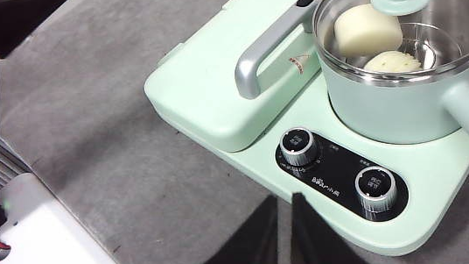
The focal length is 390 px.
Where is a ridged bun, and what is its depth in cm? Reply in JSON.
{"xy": [393, 62], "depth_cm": 33.8}
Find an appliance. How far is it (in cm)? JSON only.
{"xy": [406, 232], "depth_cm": 31.0}
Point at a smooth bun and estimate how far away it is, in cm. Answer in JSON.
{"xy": [367, 29], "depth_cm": 36.4}
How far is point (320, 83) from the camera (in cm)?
43.3
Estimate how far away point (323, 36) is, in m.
0.368
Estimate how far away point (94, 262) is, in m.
0.430
